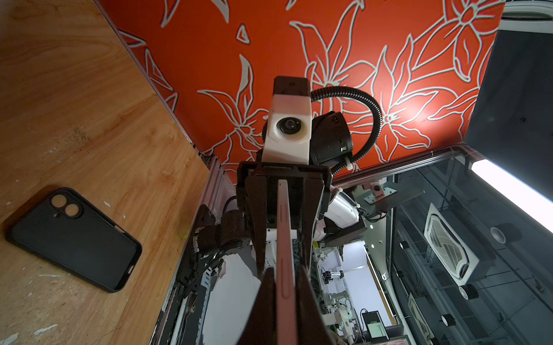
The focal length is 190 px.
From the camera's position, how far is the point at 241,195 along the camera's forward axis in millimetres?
217

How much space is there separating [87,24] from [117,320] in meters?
0.483

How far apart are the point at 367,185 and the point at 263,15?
690 mm

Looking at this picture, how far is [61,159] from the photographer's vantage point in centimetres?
26.9

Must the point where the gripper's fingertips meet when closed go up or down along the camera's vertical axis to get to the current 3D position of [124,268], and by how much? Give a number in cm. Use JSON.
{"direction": "down", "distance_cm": 10.1}

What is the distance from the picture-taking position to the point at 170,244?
40.9 cm

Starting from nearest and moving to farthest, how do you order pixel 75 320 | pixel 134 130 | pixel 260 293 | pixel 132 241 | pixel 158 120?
pixel 260 293 → pixel 75 320 → pixel 132 241 → pixel 134 130 → pixel 158 120

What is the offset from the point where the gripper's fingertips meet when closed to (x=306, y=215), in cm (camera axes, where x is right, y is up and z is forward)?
(2.2, 1.1, 7.2)

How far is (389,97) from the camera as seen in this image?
2.078 ft

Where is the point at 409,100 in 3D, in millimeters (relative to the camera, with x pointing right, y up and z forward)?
(428, 204, 645)

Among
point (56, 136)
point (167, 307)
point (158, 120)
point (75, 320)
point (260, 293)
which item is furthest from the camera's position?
point (158, 120)

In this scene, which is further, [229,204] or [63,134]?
[229,204]

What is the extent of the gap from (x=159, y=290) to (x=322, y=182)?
371 mm

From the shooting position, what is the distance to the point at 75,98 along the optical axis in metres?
0.307

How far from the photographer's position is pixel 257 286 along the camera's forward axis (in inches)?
29.77

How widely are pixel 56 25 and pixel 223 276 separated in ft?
1.963

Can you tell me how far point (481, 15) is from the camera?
51.8 cm

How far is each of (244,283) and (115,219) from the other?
0.486 meters

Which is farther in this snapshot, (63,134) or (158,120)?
(158,120)

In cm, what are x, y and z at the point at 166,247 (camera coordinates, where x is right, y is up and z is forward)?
(-23.5, -15.6, 39.6)

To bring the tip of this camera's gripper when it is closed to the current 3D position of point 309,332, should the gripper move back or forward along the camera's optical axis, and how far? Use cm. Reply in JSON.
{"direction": "back", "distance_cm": 3.5}

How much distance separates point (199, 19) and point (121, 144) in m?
0.346

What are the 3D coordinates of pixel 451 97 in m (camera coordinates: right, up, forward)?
(0.569, 0.214, 0.648)

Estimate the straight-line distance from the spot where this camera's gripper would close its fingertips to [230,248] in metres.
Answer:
0.367

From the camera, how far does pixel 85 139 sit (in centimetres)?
30.4

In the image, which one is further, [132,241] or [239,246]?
[239,246]

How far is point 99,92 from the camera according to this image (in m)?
0.349
